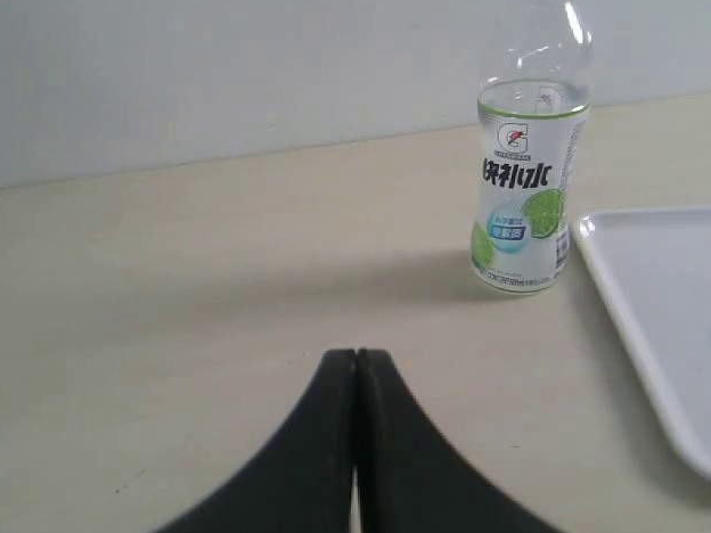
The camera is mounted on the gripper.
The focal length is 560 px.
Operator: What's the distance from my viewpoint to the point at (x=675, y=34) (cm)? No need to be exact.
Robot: 65 centimetres
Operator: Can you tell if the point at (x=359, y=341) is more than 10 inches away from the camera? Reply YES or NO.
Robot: YES
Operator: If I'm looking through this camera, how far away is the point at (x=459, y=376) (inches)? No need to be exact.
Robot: 14 inches
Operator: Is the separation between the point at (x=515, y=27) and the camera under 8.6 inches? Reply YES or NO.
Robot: NO
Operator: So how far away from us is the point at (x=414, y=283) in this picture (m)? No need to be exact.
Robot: 0.43 metres
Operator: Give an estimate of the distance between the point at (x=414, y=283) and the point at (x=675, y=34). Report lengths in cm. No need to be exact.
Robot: 48 centimetres
